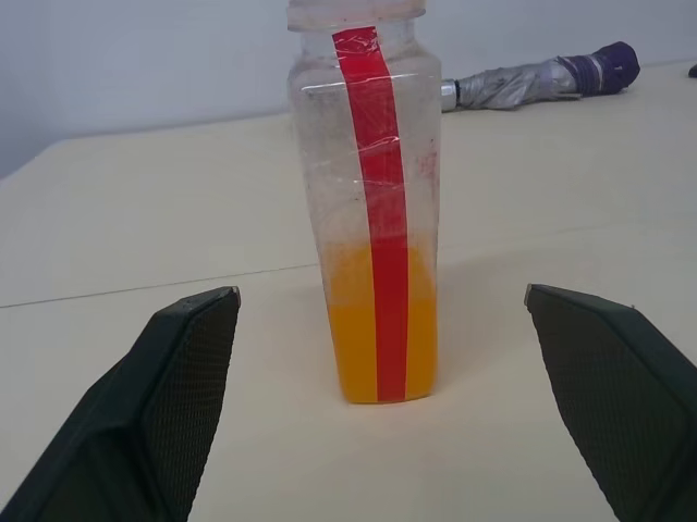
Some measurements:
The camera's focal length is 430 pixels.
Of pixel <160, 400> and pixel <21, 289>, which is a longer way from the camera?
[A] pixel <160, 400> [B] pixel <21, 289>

[B] pixel <21, 289>

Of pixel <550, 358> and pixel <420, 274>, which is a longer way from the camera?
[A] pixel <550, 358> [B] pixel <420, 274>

[B] pixel <420, 274>

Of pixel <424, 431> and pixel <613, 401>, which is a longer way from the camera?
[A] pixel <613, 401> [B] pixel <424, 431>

[B] pixel <424, 431>

